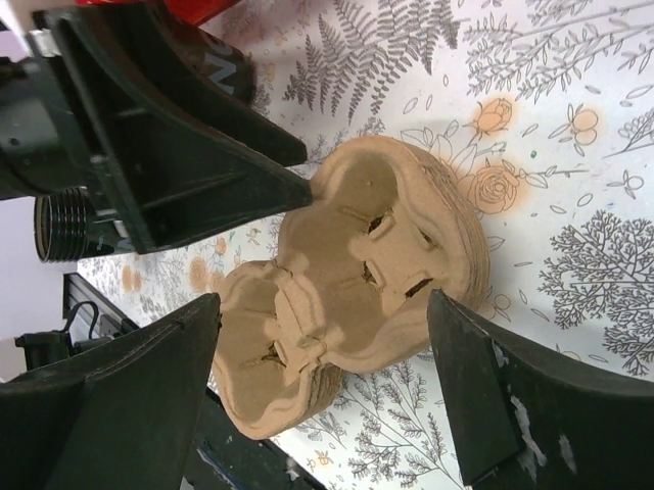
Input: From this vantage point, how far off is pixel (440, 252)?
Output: about 21.1 centimetres
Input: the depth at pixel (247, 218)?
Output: about 19.8 centimetres
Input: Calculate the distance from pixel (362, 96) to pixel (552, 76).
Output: about 12.3 centimetres
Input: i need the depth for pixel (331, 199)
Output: about 21.0 centimetres
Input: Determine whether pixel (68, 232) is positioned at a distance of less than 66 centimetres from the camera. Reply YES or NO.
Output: YES
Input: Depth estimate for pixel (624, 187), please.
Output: about 17.8 centimetres
